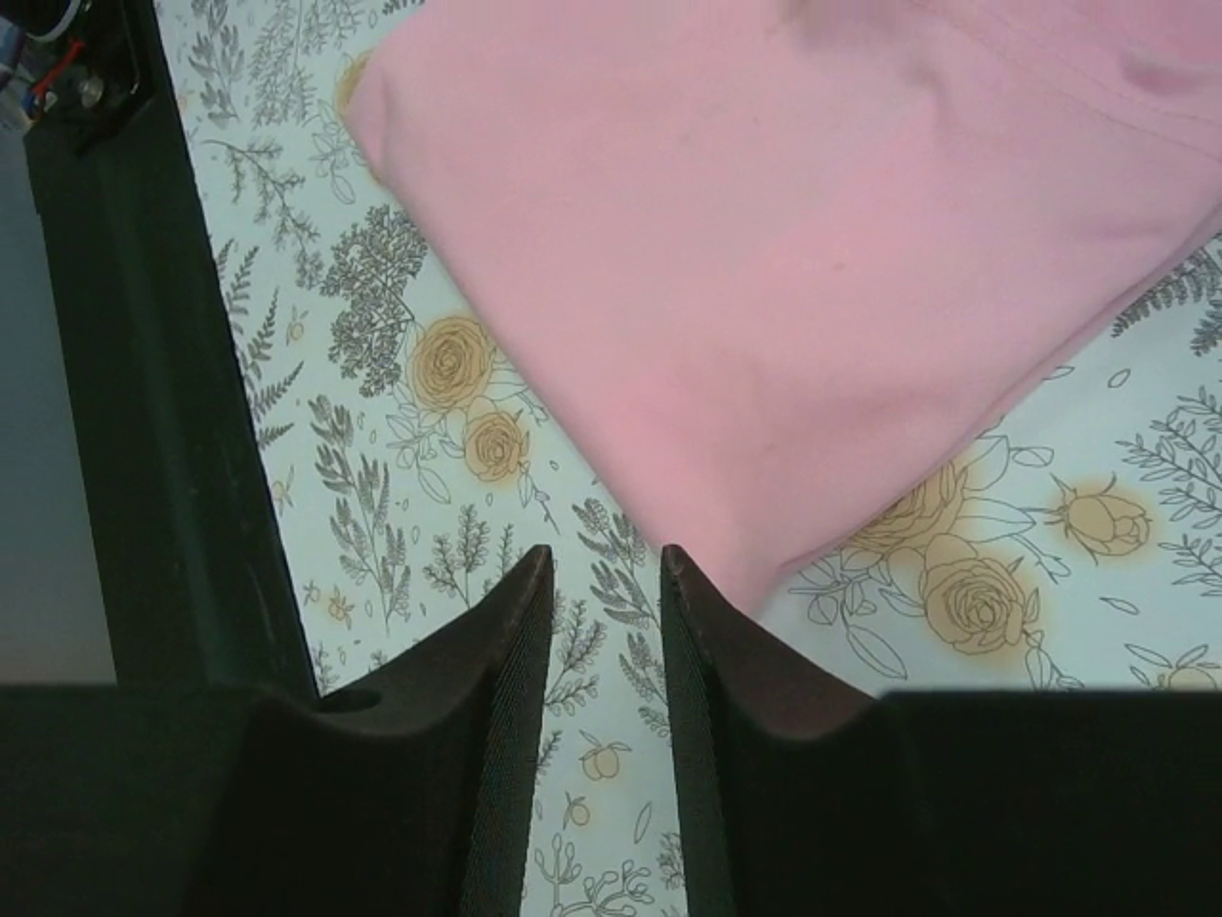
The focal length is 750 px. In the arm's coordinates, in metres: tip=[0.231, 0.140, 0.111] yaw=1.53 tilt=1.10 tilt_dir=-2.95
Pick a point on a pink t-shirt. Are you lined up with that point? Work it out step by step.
Pink t-shirt: at (778, 239)
Spot straight below the gripper: (730, 577)
Offset right in the image ≈ 0.019 m
Offset up in the image ≈ 0.109 m
Image right, in the arm's axes = (cos(yaw), sin(yaw)) = (cos(1.53), sin(1.53)) = (0.041, 0.999)
Image up, in the arm's axes = (-sin(yaw), cos(yaw)) = (-0.999, 0.041)
Move = offset right × image right + offset up × image up = 0.019 × (0.041, 0.999) + 0.109 × (-0.999, 0.041) = (-0.108, 0.023) m
Target = tip + move = (0.231, 0.140) + (-0.108, 0.023) = (0.123, 0.163) m
Length of the move = √((-0.108)² + 0.023²) = 0.110 m
Lined up (within 0.02 m)? 0.110 ≥ 0.02, so no
